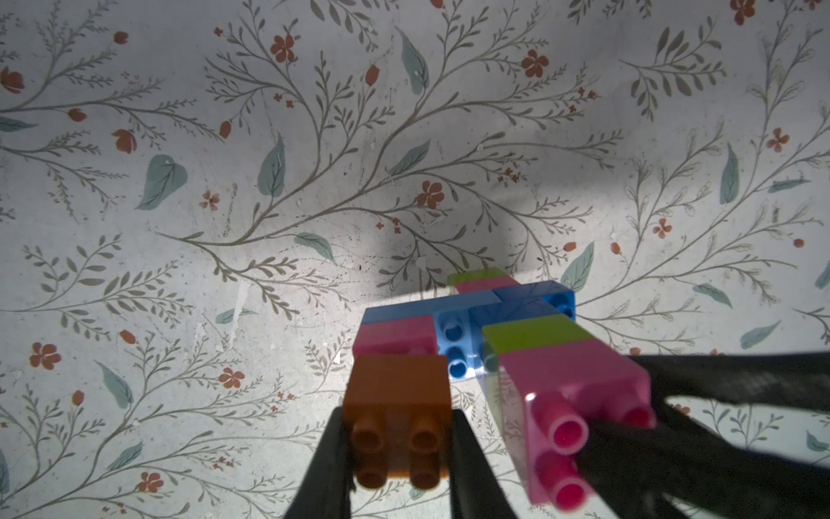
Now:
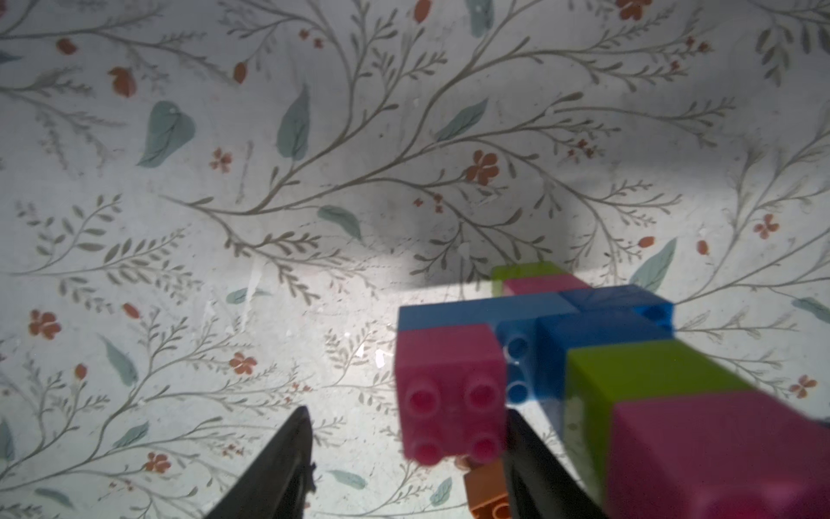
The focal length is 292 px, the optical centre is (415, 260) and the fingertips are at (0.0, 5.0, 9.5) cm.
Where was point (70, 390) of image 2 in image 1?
[67, 417]
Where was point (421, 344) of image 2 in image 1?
[374, 334]
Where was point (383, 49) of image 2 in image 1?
[343, 106]
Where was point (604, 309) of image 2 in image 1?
[520, 298]
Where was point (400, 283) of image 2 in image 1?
[369, 295]
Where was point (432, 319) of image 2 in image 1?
[387, 315]
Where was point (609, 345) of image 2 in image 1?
[510, 322]
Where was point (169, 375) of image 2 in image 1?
[163, 394]
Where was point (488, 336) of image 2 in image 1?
[427, 322]
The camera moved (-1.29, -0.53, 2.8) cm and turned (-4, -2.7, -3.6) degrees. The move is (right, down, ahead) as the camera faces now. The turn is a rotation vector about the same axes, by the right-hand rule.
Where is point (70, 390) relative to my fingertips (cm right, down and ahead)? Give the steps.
Match in image 1: (67, 417)
Lens distortion: small
Corrected for the turn = (67, 417) rotated by (4, 2.7, 3.6) degrees = (101, 365)
Shift in x = 101 - 70 = 31 px
Pixels from centre = 101 - 415 = -314 px
Depth = (focal length * move right - pixels from centre * move ahead) / shift = (292 * (-1.29) - (-314) * 2.8) / 31 = (-376.68 - (-879.2)) / 31 = 502.52 / 31 = 16.2 cm
Right of the camera ~ -19.2 cm
Down from the camera ~ 6.8 cm
Offset = (right, down, depth) - fingertips = (-19.2, 6.8, 16.2) - (0.0, 5.0, 9.5) = (-19.2, 1.8, 6.7) cm
Between the fingers? no
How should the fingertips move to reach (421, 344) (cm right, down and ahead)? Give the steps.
Match in image 1: (374, 334)
Lens distortion: small
Corrected for the turn = (374, 334) rotated by (4, 2.7, 3.6) degrees = (385, 310)
Shift in x = 385 - 421 = -36 px
Pixels from centre = 385 - 415 = -30 px
Depth = (focal length * move right - pixels from centre * move ahead) / shift = (292 * (-1.29) - (-30) * 2.8) / (-36) = (-376.68 - (-84)) / (-36) = -292.68 / (-36) = 8.1 cm
Right of the camera = (x - centre x) * depth / focal length = (421 - 415) * 8.1 / 292 = 0.2 cm
Down from the camera = (y - centre y) * depth / focal length = (344 - 260) * 8.1 / 292 = 2.3 cm
Offset = (right, down, depth) - fingertips = (0.2, 2.3, 8.1) - (0.0, 5.0, 9.5) = (0.2, -2.7, -1.4) cm
Between the fingers? no
